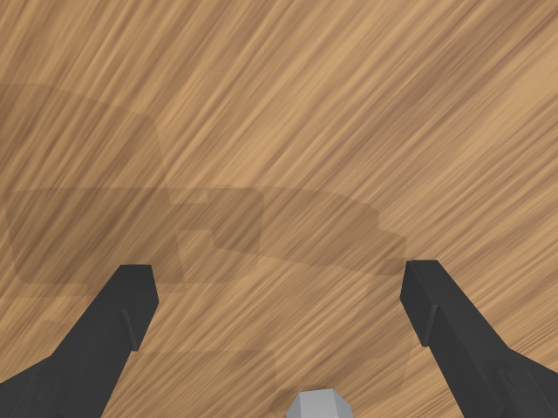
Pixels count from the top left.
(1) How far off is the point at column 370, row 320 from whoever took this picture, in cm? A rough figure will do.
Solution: 14
